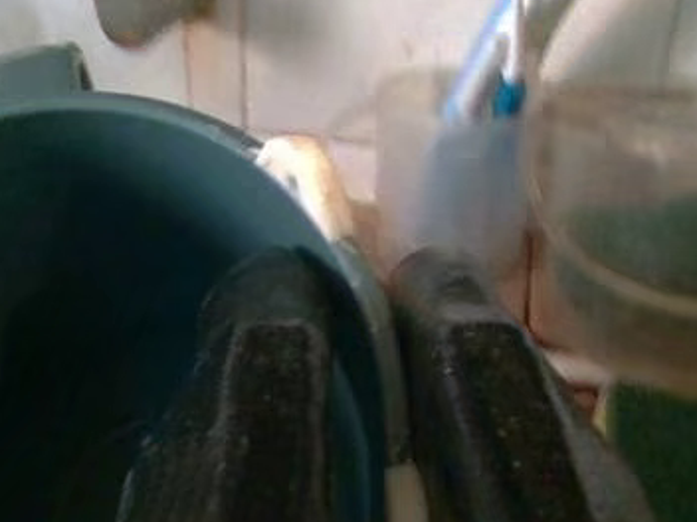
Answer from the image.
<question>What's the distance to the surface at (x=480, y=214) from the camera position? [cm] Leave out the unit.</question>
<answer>33.8</answer>
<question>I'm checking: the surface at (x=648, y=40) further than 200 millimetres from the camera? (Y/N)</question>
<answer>Y</answer>
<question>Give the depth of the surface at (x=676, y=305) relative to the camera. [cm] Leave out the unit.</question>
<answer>26.4</answer>
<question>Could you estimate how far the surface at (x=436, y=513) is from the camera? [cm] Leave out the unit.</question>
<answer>6.9</answer>
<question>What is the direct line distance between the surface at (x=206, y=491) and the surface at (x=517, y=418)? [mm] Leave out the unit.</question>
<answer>26</answer>
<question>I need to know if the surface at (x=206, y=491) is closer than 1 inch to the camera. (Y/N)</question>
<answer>N</answer>
